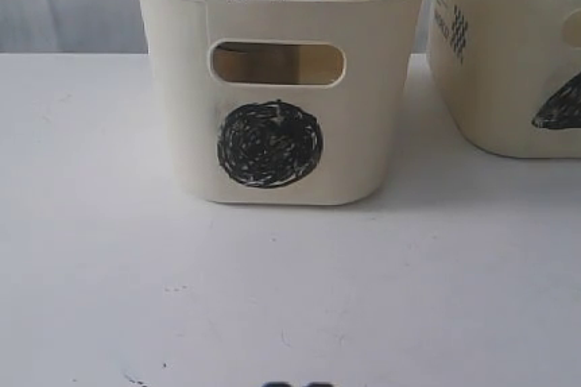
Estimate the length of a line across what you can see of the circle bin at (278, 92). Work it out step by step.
True size ≈ 15.2 cm
Edges: (153, 81), (403, 85)
Size in the image = √((403 − 153)² + (85 − 81)²) = 250 px
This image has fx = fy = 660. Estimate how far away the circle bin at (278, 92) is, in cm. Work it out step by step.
Distance from the camera = focal length × true size / size in the image = 660 × 15.2 / 250 = 40.1 cm
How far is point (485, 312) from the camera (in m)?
0.376
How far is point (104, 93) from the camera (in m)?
0.608
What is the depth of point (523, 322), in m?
0.370
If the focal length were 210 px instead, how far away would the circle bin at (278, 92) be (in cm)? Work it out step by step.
Distance from the camera = focal length × true size / size in the image = 210 × 15.2 / 250 = 12.8 cm
